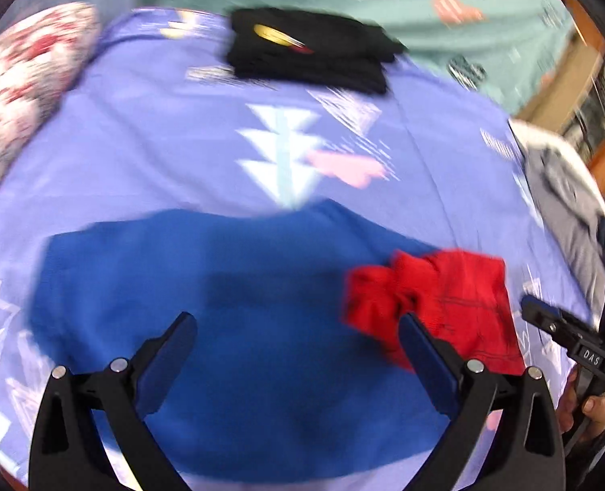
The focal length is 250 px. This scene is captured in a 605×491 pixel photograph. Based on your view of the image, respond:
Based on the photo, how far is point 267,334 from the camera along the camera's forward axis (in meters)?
0.154

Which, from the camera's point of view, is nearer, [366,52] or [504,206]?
[366,52]

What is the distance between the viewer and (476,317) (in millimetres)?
191

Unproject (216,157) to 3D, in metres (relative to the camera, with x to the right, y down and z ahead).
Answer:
(-0.087, -0.090, 0.231)

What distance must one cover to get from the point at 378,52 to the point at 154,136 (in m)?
0.322

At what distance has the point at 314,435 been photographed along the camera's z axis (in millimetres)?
128

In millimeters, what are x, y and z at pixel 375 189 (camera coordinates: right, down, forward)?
(81, -62, 261)

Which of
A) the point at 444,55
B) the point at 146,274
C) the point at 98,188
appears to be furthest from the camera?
the point at 444,55

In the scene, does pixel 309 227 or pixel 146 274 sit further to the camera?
pixel 309 227

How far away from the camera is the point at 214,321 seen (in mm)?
147

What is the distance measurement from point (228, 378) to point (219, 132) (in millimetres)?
242

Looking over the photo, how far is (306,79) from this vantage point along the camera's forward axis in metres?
0.291

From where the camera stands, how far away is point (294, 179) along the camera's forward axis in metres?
0.241

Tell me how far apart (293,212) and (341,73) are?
23.9 centimetres

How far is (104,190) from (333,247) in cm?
23.1

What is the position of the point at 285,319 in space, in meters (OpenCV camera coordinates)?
(-0.011, 0.050, 0.161)

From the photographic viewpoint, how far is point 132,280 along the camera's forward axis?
0.139m

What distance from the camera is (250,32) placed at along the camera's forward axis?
22.2cm

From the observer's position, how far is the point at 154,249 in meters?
0.152

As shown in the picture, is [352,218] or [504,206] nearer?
[352,218]

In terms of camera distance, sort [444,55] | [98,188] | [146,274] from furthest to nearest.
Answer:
[444,55]
[98,188]
[146,274]

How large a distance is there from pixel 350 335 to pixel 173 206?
180 mm

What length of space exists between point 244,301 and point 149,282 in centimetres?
6.8
